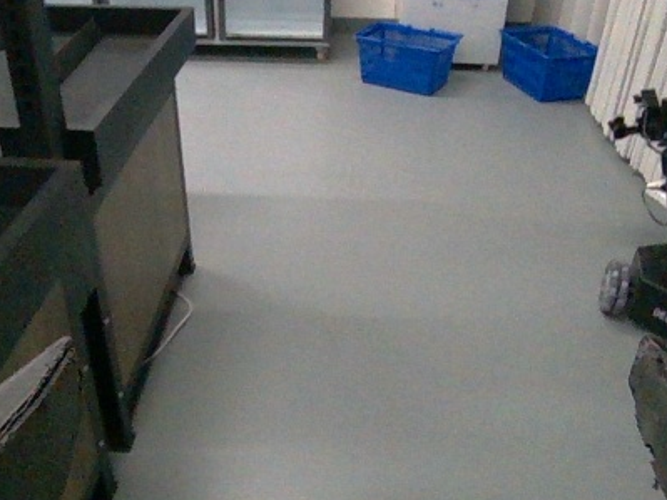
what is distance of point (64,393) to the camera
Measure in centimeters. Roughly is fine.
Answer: 9 centimeters
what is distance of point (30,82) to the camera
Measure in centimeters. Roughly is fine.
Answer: 88 centimeters
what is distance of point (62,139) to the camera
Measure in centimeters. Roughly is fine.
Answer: 96 centimeters
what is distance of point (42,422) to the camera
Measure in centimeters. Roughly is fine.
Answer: 9 centimeters
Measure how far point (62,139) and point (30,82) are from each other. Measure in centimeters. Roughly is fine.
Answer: 10 centimeters
